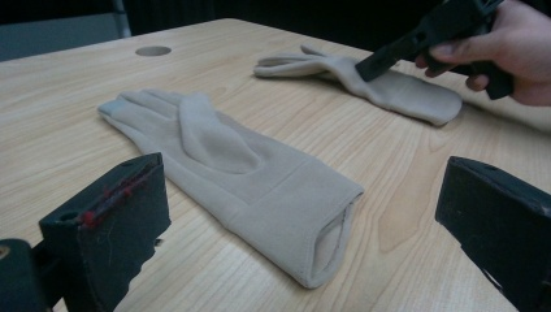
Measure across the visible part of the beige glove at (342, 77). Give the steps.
Real size ≈ 22.5 cm
Edges: (269, 57), (459, 109)
Size in pixels = √((459 − 269)² + (109 − 57)²) = 197 px
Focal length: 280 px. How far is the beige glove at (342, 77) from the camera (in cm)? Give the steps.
Depth = focal length × real size / size in pixels = 280 × 22.5 / 197 = 32.0 cm
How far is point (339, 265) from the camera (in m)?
0.153
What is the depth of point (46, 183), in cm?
18.9
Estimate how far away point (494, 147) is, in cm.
25.8
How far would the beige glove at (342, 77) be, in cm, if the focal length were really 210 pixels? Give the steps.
Depth = focal length × real size / size in pixels = 210 × 22.5 / 197 = 24.0 cm
